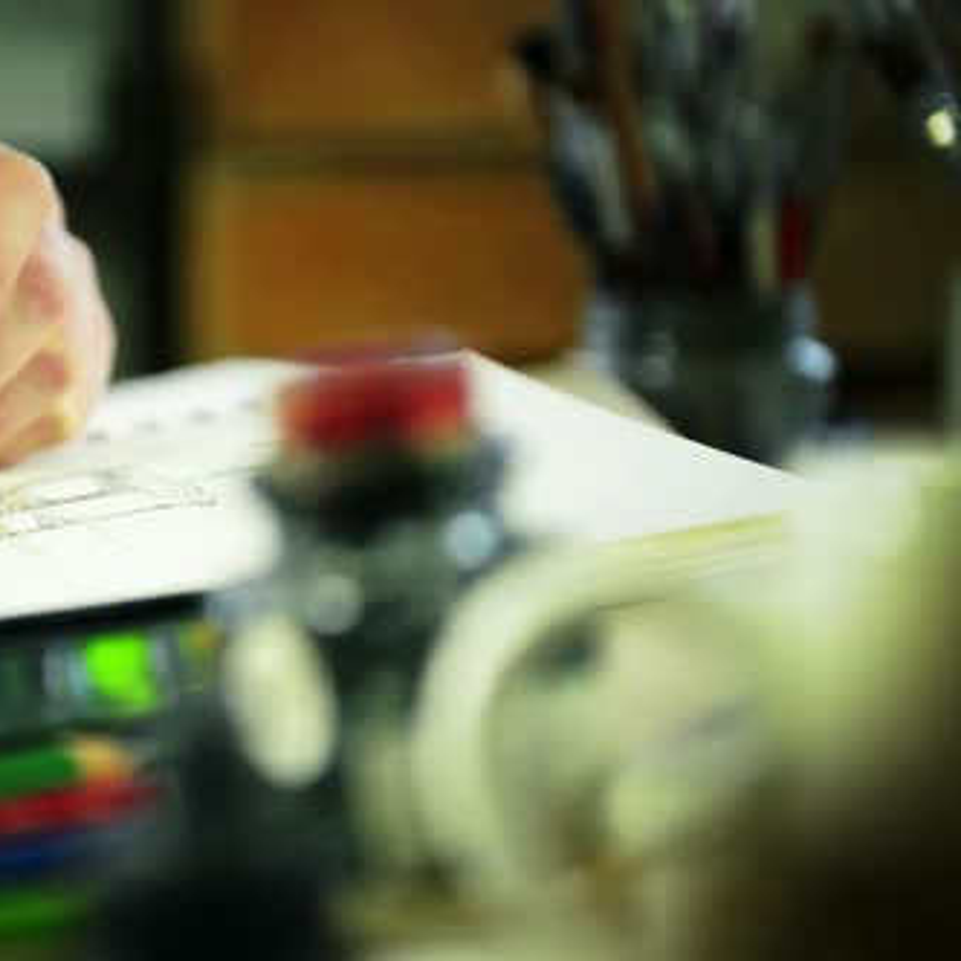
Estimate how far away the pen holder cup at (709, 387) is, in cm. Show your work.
Endpoints: (592, 358), (836, 358)
True span ~ 7.2 cm
Span in the image = 836 - 592 = 244 px
Focal length ~ 3460 px
Distance = focal length * true span / span in the image = 3460 * 7.2 / 244 = 102.1 cm
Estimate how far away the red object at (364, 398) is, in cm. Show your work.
Endpoints: (280, 413), (472, 394)
True span ~ 3.3 cm
Span in the image = sqrt((472 - 280)**2 + (413 - 394)**2) = 193 px
Distance = focal length * true span / span in the image = 3460 * 3.3 / 193 = 59.2 cm
